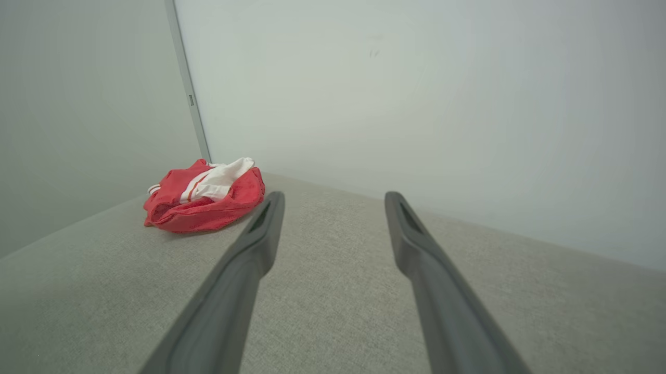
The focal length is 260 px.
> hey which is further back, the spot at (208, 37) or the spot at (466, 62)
the spot at (208, 37)
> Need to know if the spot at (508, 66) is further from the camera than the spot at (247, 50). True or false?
false
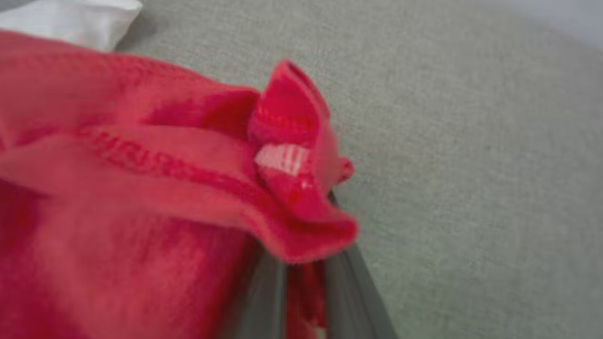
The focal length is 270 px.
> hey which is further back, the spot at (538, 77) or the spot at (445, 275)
the spot at (538, 77)
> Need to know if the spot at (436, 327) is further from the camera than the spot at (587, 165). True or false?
false
